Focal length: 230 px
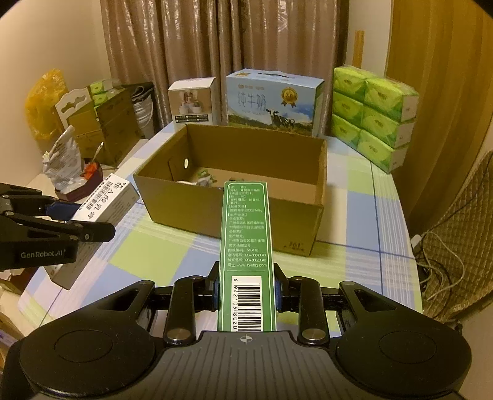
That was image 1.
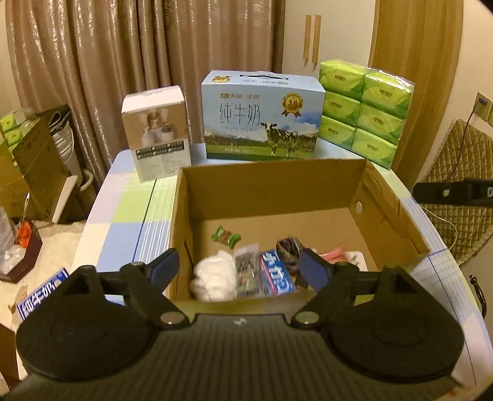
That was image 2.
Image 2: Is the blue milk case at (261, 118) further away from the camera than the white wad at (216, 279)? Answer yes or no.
yes

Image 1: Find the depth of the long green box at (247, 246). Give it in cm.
12.0

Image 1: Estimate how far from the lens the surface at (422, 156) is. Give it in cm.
65.4

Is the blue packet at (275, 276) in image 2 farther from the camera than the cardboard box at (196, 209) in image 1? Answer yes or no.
no

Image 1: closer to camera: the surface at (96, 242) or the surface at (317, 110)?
surface at (96, 242)

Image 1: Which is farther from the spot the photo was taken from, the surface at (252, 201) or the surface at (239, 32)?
surface at (239, 32)

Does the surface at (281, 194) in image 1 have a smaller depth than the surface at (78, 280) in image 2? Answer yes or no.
no

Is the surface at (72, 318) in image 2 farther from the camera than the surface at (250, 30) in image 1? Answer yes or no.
no

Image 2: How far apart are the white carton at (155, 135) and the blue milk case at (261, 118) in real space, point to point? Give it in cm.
23.9

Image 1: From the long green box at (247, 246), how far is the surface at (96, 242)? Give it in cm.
14.6

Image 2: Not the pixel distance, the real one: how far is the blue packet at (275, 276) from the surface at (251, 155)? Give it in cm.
33.6

